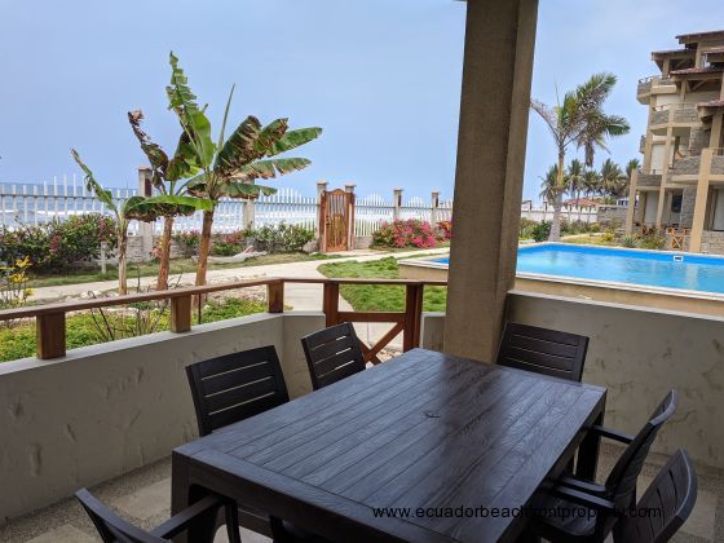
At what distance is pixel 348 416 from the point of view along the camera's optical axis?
191cm

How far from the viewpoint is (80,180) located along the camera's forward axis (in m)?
9.16

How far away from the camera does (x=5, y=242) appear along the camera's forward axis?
25.7 ft

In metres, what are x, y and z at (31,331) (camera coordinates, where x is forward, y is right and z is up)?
(4.83, -2.92, -0.53)

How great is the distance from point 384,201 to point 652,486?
13783mm

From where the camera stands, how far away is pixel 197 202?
547 centimetres

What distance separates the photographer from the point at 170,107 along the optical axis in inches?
240

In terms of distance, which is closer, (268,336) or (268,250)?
(268,336)

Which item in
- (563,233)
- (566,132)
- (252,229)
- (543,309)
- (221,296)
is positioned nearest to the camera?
(543,309)

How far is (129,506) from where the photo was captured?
8.84 feet

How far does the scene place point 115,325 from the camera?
15.6 ft

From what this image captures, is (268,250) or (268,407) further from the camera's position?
(268,250)

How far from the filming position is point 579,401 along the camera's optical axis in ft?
7.14

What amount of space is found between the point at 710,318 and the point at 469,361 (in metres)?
1.74

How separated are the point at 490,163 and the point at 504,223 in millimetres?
412

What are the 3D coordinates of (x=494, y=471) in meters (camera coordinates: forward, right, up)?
(1.56, 0.39, -0.58)

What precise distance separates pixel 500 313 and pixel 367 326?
2530mm

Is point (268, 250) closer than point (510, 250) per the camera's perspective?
No

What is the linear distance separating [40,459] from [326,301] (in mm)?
2013

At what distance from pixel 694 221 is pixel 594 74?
226 inches

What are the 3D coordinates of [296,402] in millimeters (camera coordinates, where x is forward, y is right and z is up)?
(2036, -245, -494)

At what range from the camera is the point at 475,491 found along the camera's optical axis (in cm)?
144

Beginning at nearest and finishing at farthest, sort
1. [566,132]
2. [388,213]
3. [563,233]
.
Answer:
[388,213] → [566,132] → [563,233]
